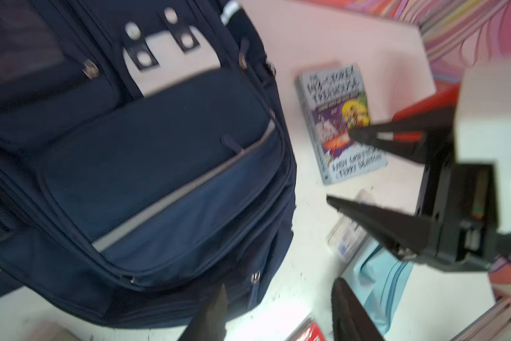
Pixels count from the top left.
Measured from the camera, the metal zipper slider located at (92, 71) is 23.7 centimetres away.
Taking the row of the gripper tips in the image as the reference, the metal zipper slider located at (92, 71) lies above it.
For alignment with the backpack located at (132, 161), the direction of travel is left.
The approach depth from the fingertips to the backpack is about 15.3 centimetres.
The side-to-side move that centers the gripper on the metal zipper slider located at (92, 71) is 20.0 centimetres to the left.
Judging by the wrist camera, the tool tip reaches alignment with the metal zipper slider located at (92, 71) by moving up.
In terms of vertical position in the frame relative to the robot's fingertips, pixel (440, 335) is further down.
